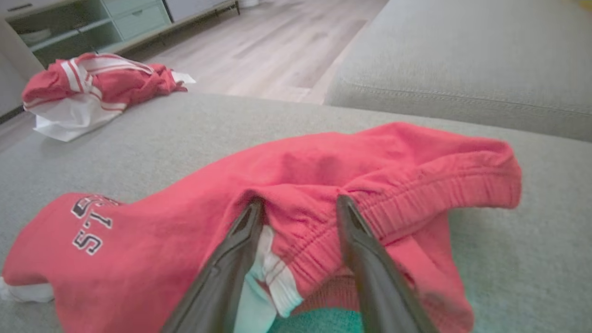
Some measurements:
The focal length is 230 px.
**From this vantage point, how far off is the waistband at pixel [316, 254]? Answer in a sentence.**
By my estimate, the waistband at pixel [316, 254] is 9 cm from the camera.

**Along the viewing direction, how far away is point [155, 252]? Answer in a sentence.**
The distance between the lens and point [155, 252] is 10 cm.

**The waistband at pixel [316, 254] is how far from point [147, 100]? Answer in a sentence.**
The straight-line distance between point [147, 100] and the waistband at pixel [316, 254] is 40 cm.

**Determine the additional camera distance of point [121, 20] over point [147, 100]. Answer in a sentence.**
Subtracting the depth of point [147, 100] from that of point [121, 20] gives 116 cm.

